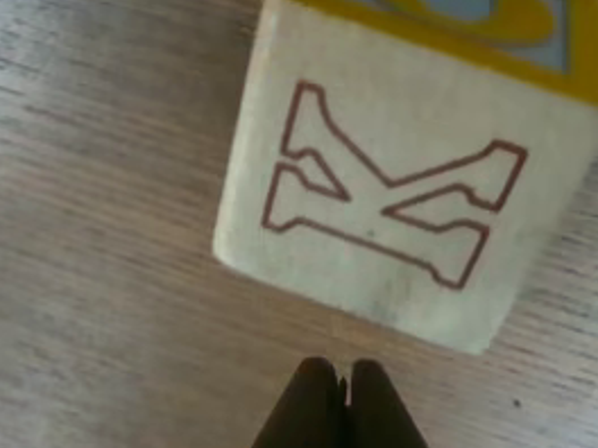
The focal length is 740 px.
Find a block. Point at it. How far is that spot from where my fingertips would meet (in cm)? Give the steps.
Where the fingertips would meet: pixel (336, 396), depth ~ 9.5 cm
Block: pixel (426, 109), depth ~ 6.2 cm
Ahead = object depth - fingertip depth = 6.2 - 9.5 = -3.3 cm
Right of the fingertips ~ 0.8 cm
Down from the fingertips ~ -3.6 cm
Total distance = sqrt(ahead**2 + right**2 + down**2) = sqrt((-3.3)**2 + 0.8**2 + (-3.6)**2) = 4.9 cm
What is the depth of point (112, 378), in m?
0.138
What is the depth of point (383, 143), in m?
0.064
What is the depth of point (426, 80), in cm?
6.1
